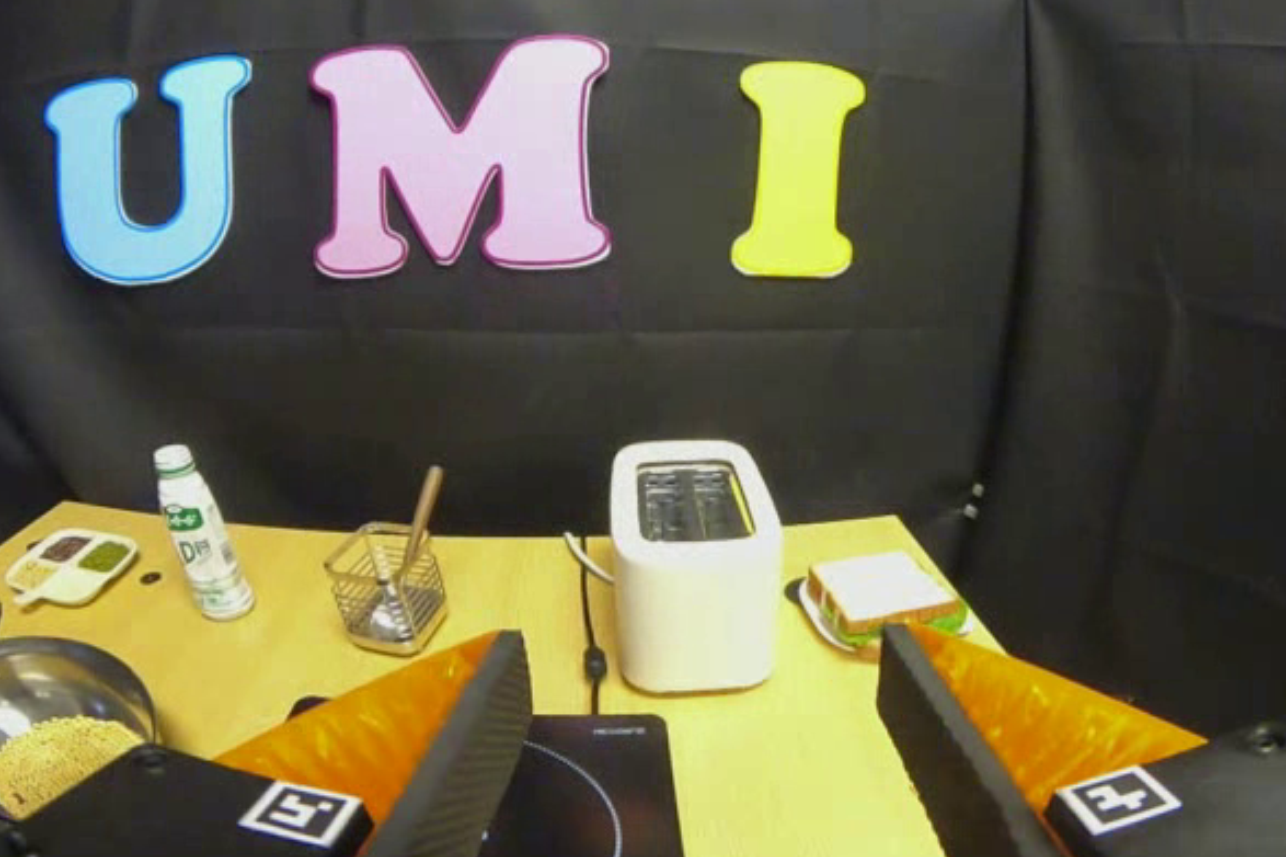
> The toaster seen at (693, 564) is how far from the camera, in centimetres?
Approximately 46.6 cm.
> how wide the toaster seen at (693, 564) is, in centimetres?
Approximately 11.9 cm.
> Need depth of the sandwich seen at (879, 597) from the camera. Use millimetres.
Approximately 556 mm.
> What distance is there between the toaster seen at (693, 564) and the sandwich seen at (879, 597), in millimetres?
Approximately 201 mm.
